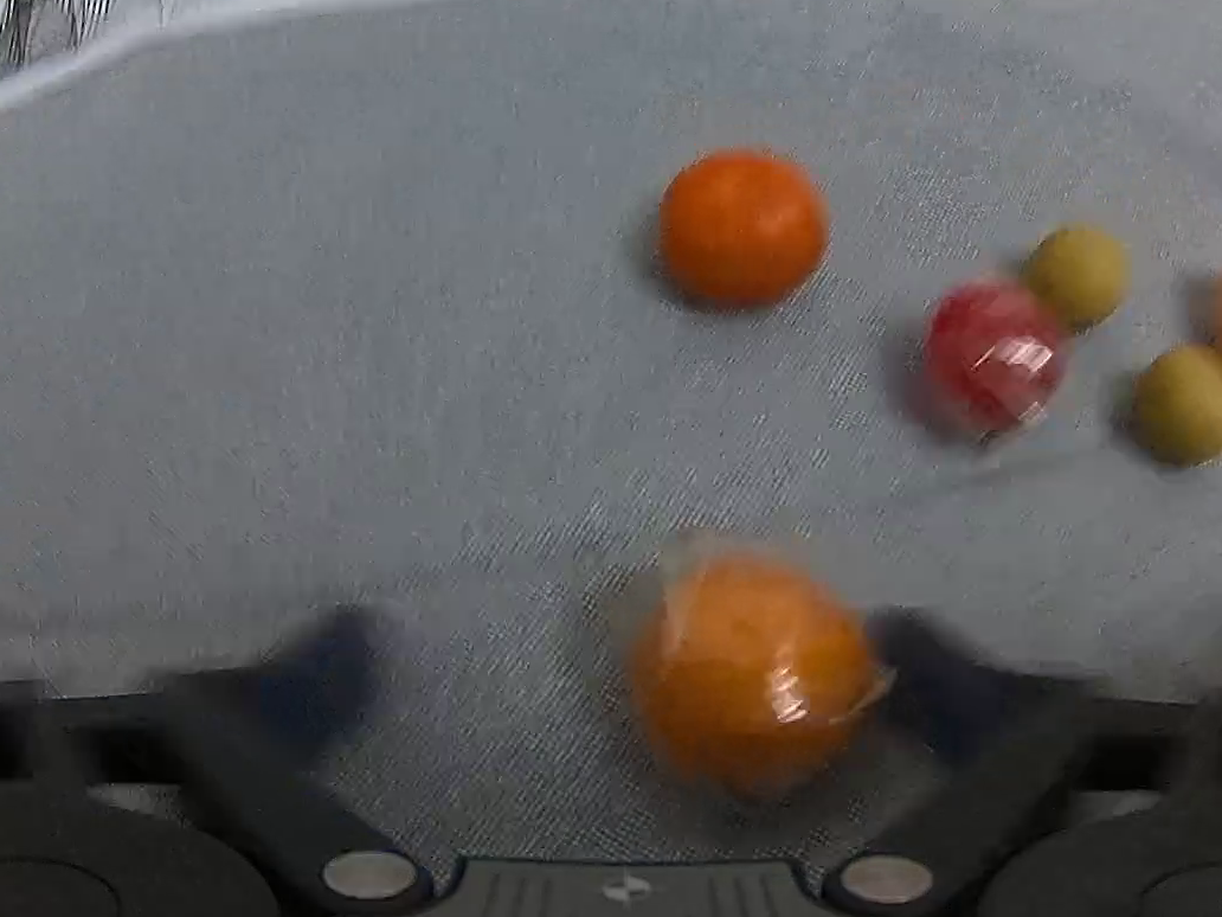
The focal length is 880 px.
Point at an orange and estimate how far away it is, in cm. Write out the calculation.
Location: (740, 222)
Edge pixels: (660, 228), (827, 228)
Span in the image = 827 − 660 = 167 px
Physical span ≈ 3.7 cm
Depth = focal length × physical span ÷ span in the image = 880 × 3.7 ÷ 167 = 19.5 cm
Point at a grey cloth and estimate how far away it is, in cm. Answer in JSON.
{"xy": [267, 324], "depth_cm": 19.9}
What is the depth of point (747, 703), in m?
0.123
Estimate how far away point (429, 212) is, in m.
0.219
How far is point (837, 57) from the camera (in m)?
0.259
